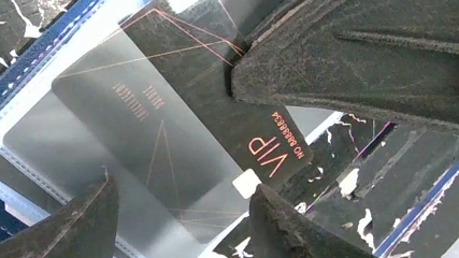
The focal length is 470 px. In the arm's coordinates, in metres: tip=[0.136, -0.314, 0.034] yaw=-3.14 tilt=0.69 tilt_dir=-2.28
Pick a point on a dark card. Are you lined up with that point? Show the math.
Dark card: pixel (169, 125)
Spot straight below the gripper: (168, 180)
Error right in the image ≈ -0.001 m
Error up in the image ≈ 0.020 m
Image right, in the arm's axes = (cos(yaw), sin(yaw)) = (cos(-3.14), sin(-3.14)) = (-1.000, -0.002)
Image up, in the arm's axes = (-sin(yaw), cos(yaw)) = (0.002, -1.000)
Move = error right · image right + error up · image up = -0.001 · (-1.000, -0.002) + 0.020 · (0.002, -1.000) = (0.001, -0.020) m
New position = tip + move = (0.136, -0.314) + (0.001, -0.020) = (0.137, -0.334) m
Length of the move = √(0.001² + (-0.020)²) = 0.02002 m
Lined up (within 0.02 m)? 0.02002 ≥ 0.02, so no
